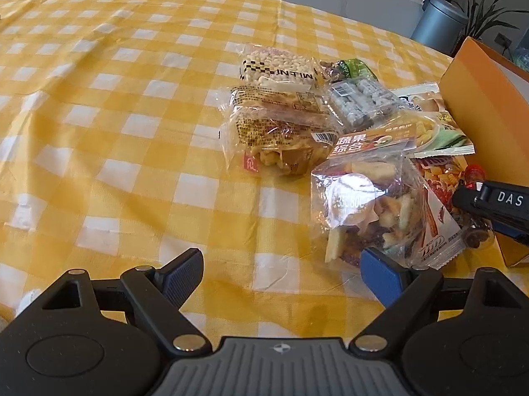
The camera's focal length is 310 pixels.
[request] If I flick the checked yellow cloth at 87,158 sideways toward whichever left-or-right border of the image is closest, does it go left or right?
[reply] left
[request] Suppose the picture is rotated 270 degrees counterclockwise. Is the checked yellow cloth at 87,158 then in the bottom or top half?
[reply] top
